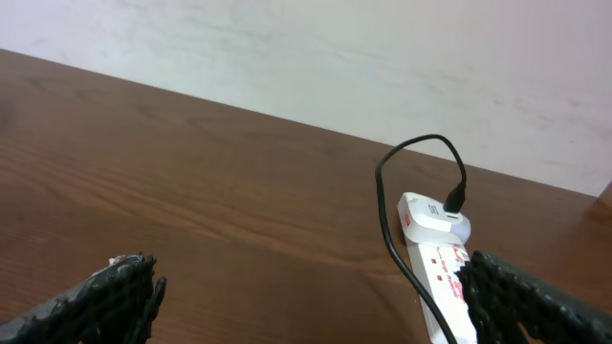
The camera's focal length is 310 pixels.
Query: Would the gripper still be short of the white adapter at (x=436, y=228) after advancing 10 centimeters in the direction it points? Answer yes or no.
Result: yes
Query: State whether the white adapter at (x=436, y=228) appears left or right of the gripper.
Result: right
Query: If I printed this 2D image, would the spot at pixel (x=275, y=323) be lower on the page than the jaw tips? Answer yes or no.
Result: yes
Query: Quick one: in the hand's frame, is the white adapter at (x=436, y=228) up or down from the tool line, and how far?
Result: down: 11.9 centimeters
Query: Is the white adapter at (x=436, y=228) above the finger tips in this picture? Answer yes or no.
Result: yes
